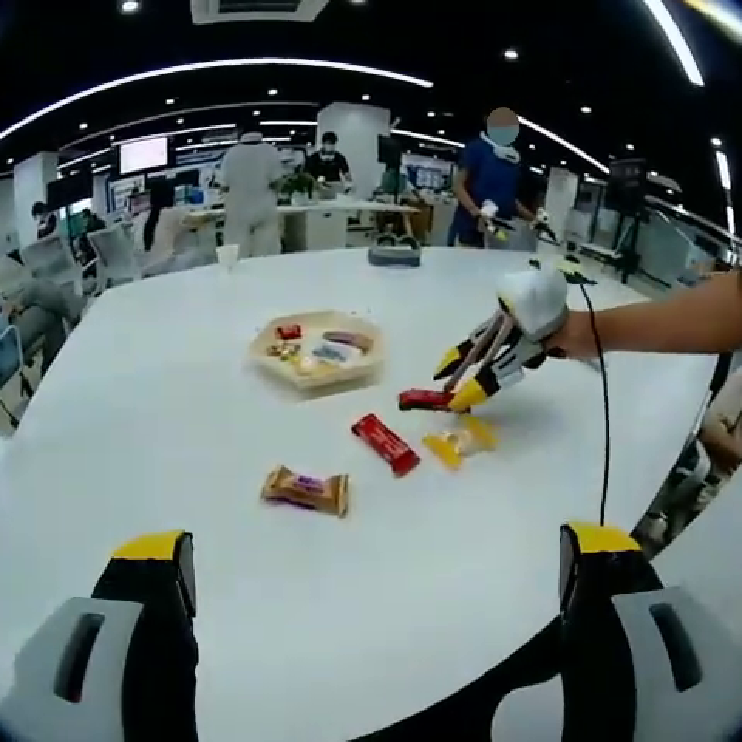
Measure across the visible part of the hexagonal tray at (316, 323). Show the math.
Physical size ≈ 20.4 cm
Edges: (254, 360), (382, 338)
Size in pixels = sqrt((382 - 254)^2 + (360 - 338)^2) = 130 px
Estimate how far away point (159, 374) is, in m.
0.448
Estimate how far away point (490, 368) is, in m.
0.362
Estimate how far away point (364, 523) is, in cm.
28.1
